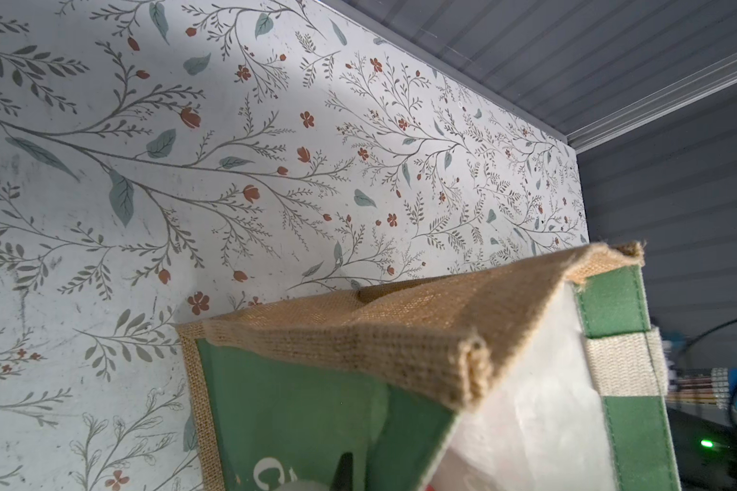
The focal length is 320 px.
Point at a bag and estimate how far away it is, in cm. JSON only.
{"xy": [512, 355], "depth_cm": 5.7}
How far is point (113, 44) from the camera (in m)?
0.257
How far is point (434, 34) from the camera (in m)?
0.483
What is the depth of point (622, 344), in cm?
20.3
